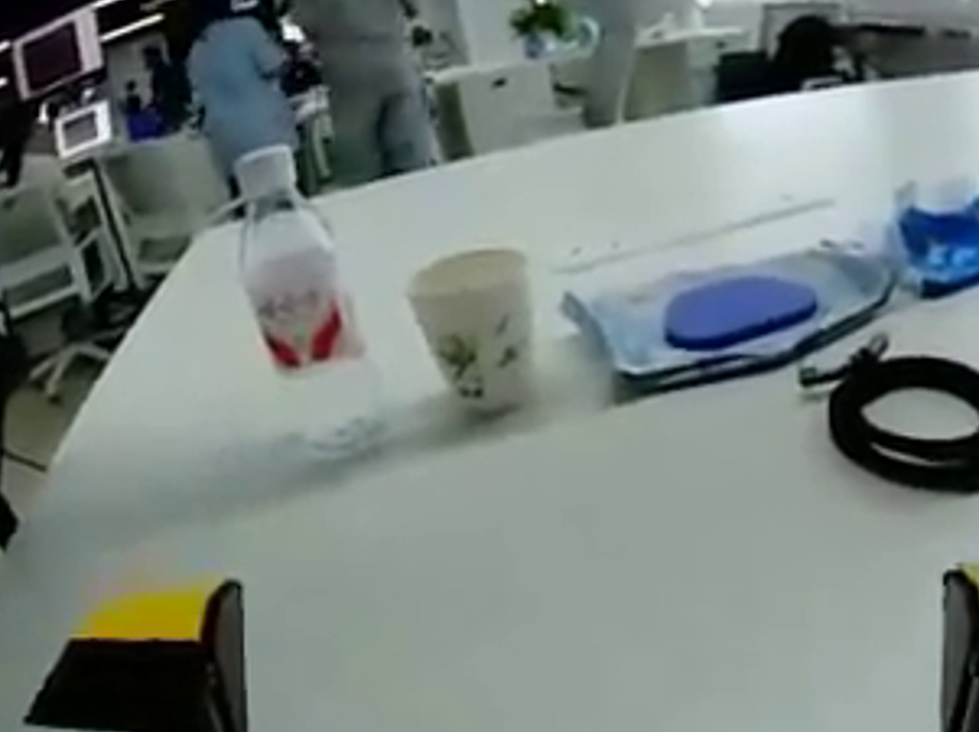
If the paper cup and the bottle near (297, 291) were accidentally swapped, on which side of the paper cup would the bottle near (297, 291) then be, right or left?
Right
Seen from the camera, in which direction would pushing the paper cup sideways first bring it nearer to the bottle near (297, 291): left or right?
Left
